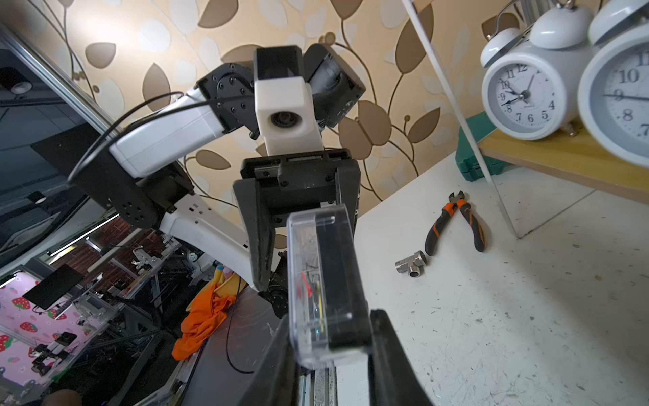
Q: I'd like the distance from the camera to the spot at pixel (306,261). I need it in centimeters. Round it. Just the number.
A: 9
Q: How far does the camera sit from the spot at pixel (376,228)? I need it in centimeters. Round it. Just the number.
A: 58
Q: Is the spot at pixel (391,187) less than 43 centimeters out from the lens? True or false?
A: False.
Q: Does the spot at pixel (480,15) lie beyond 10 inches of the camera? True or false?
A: True.
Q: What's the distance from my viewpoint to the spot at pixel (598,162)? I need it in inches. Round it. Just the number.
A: 7
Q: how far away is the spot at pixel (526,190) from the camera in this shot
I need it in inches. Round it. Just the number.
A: 15
